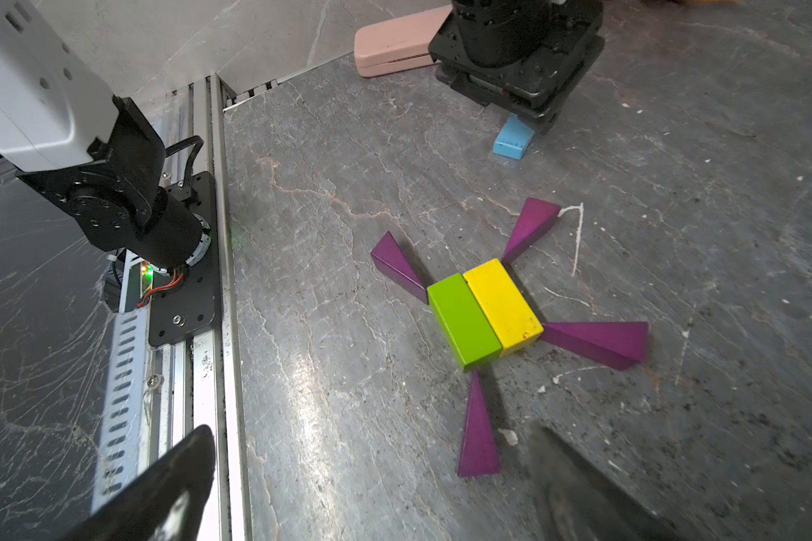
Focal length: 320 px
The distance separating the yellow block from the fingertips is 15.8 cm.
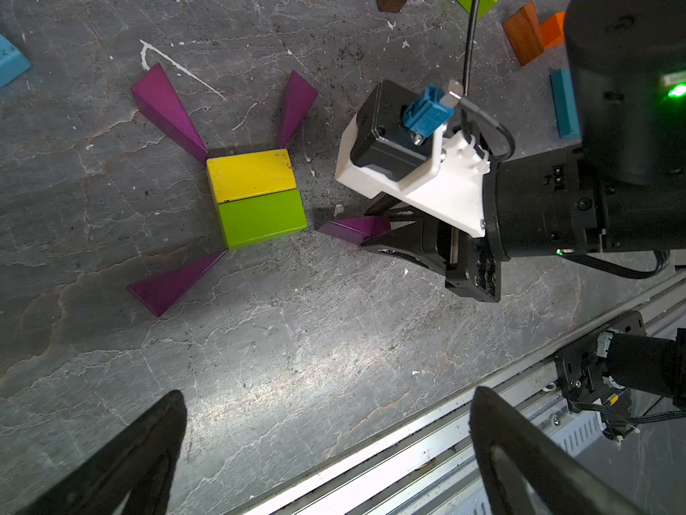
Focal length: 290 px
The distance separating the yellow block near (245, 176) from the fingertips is 15.9 cm.
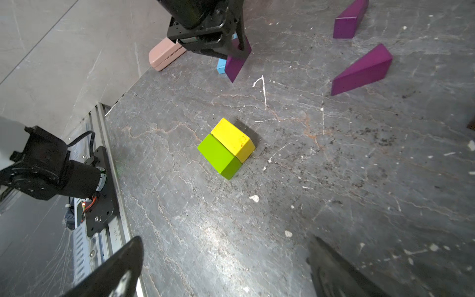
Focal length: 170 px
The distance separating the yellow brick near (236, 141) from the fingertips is 14.5 cm.
